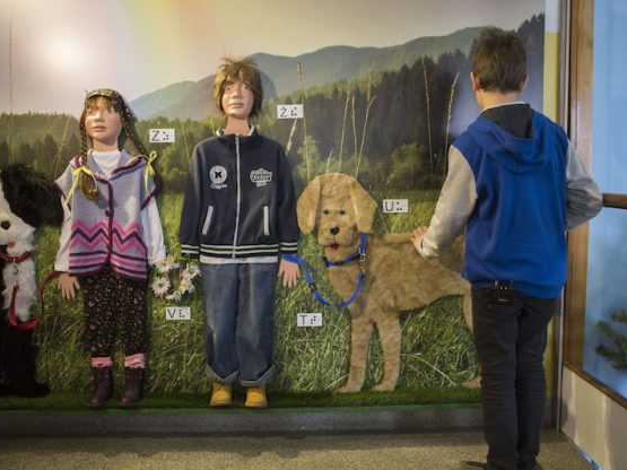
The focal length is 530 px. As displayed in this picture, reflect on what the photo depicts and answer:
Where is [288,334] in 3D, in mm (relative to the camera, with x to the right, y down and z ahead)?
(-119, 479, 2530)

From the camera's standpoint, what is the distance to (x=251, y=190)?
240 cm

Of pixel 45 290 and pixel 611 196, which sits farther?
pixel 45 290

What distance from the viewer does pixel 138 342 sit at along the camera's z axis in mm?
2467

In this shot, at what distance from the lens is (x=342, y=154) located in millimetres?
2487

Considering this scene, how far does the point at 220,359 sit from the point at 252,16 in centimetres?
161

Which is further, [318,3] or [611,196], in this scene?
[318,3]

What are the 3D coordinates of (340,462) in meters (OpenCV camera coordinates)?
(0.11, 0.96, 2.23)

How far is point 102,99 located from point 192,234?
74 centimetres

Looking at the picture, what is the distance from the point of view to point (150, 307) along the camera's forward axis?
2.53 m

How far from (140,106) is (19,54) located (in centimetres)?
62

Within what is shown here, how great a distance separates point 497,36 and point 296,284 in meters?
1.35

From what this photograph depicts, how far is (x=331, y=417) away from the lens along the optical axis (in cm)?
249

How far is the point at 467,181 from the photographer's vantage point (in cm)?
174

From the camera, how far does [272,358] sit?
8.13ft

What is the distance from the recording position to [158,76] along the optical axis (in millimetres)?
2482

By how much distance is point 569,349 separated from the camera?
8.10ft

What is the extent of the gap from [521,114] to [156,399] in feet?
6.57

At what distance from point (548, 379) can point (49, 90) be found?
2.75 meters

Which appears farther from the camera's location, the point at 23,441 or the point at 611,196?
the point at 23,441

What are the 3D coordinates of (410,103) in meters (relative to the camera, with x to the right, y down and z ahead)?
(0.45, -0.62, 2.48)
